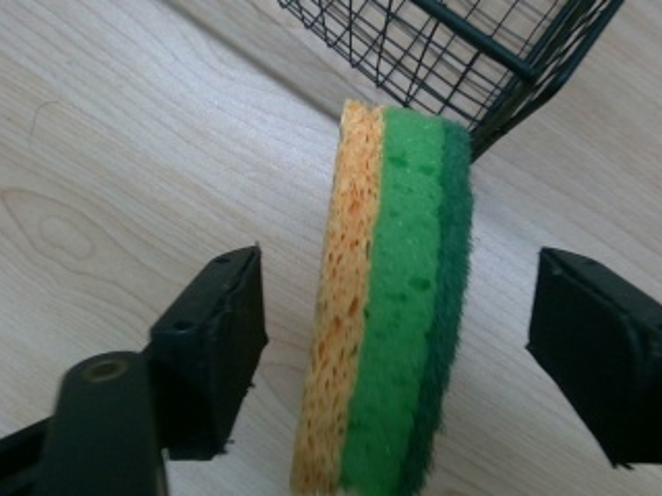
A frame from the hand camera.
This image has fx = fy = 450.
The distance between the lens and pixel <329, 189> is 186 millimetres.
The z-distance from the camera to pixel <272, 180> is 187 millimetres.
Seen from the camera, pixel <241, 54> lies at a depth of 190 millimetres.
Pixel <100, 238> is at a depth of 190 millimetres.
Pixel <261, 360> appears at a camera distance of 184 millimetres.
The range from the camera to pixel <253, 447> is 182 millimetres.
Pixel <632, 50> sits 181 millimetres from the camera.
